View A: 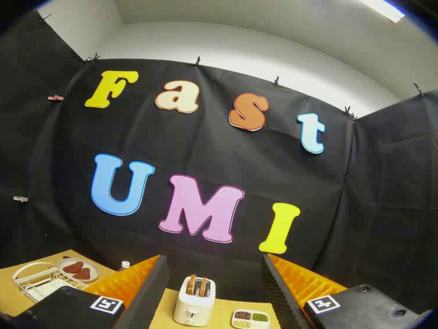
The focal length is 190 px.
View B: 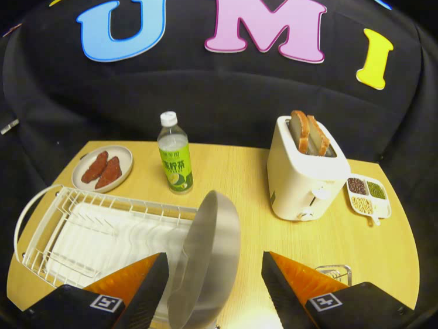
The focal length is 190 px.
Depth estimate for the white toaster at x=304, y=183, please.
around 29.6 cm
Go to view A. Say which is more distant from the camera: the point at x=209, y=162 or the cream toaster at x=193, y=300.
the point at x=209, y=162
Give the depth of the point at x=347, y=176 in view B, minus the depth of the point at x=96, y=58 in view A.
-70.3 cm
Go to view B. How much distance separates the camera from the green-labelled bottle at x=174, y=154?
around 35.6 cm
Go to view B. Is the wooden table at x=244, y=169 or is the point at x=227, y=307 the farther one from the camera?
the wooden table at x=244, y=169
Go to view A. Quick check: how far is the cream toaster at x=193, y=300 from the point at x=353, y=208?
around 96.3 cm
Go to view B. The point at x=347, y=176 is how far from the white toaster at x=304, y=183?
around 8.5 cm
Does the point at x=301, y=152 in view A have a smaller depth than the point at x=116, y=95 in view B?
no
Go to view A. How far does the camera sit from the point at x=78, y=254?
around 70.7 cm
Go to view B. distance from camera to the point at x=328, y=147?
around 34.8 cm
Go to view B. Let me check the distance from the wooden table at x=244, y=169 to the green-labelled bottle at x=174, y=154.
around 21.8 cm
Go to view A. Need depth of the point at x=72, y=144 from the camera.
around 84.8 cm
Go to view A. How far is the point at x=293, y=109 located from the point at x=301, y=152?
around 30.1 cm
